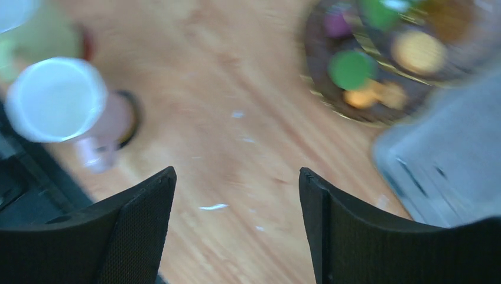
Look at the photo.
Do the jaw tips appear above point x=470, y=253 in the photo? yes
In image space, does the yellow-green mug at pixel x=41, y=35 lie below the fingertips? no
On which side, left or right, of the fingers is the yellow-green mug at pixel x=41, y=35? left
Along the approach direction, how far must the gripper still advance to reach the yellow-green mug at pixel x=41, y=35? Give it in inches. 7.8
